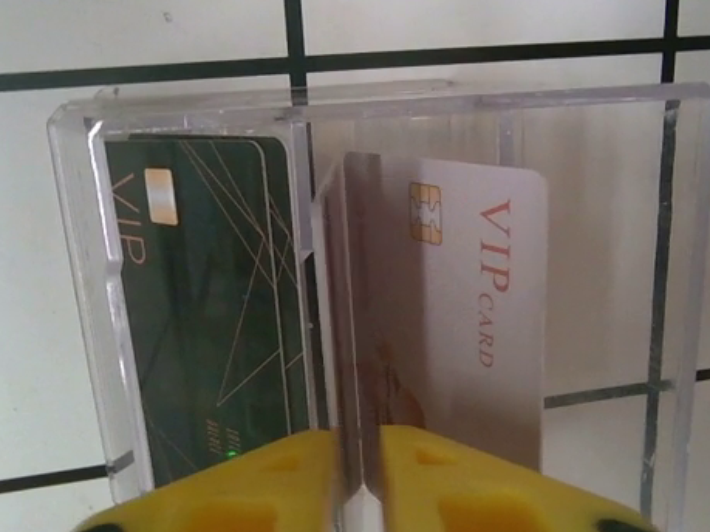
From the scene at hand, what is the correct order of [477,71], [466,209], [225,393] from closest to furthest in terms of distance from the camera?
[466,209] < [225,393] < [477,71]

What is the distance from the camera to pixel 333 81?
145 mm

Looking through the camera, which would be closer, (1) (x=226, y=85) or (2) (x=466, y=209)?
(2) (x=466, y=209)

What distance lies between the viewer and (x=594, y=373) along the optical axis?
0.18m

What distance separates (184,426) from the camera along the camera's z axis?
12.8 centimetres

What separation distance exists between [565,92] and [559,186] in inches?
0.99

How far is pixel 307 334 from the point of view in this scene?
0.11 m

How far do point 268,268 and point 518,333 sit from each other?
4.3 centimetres

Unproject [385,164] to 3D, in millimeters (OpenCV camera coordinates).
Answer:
(5, -18, 105)

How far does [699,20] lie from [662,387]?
0.351ft

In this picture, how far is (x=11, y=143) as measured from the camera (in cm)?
13.5

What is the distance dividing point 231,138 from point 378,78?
57 mm

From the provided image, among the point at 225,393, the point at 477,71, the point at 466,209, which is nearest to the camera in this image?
the point at 466,209

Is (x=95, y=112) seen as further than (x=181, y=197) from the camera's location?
Yes

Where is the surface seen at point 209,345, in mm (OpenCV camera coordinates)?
(-28, 15, 119)

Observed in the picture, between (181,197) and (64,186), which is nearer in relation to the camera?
(181,197)

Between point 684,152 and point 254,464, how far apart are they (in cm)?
15.1

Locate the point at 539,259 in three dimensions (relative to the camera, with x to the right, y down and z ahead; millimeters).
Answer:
(26, -1, 87)

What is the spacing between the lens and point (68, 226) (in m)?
0.14

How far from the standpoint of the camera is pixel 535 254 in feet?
0.29

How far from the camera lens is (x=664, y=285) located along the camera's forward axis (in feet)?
0.59

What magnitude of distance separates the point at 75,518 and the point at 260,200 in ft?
0.38

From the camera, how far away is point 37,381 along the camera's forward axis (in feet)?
0.50
